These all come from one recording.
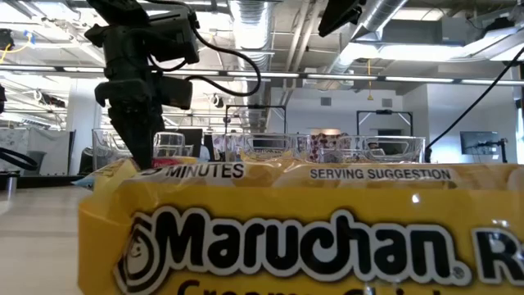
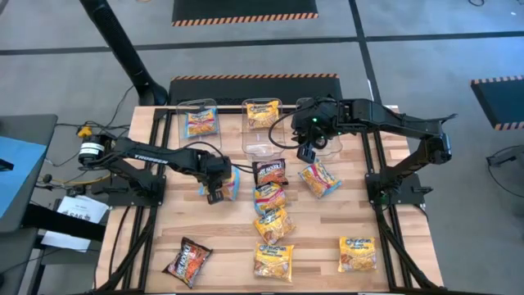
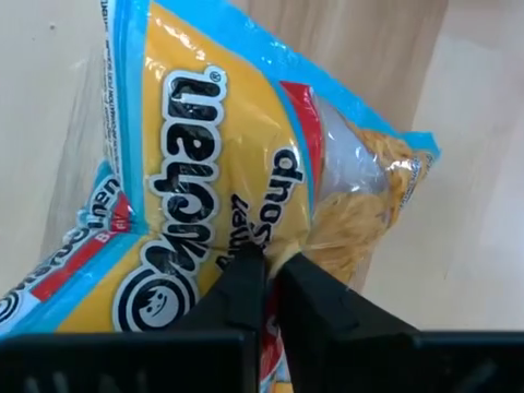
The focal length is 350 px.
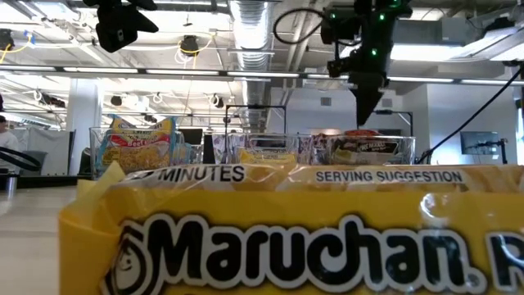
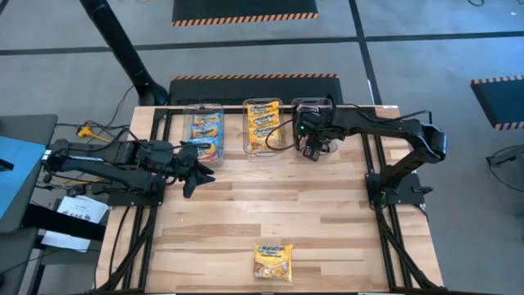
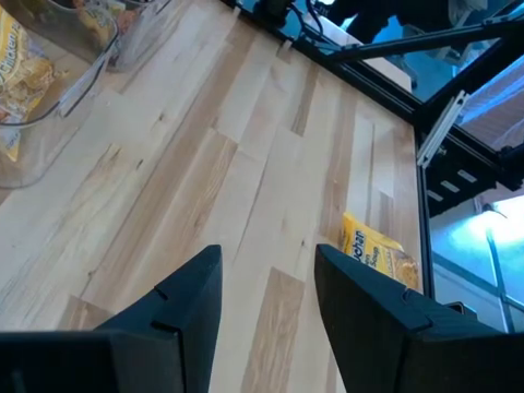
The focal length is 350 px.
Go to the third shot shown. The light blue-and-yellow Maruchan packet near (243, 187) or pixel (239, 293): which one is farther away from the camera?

the light blue-and-yellow Maruchan packet near (243, 187)

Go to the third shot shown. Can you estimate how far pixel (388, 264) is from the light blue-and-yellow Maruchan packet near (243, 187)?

3.1 in

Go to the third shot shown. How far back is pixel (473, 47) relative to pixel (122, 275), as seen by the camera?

1.6 in

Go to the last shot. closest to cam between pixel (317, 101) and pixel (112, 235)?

pixel (112, 235)

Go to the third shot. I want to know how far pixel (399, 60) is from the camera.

5.1 in

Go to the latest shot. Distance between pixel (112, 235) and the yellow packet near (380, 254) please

12.5 in

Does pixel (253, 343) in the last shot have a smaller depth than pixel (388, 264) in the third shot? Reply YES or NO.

NO

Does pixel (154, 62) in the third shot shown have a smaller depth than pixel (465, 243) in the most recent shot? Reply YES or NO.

YES

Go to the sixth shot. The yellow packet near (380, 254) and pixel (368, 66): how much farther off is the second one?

11.0 in

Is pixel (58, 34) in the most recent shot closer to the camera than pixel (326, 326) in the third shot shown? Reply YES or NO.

NO

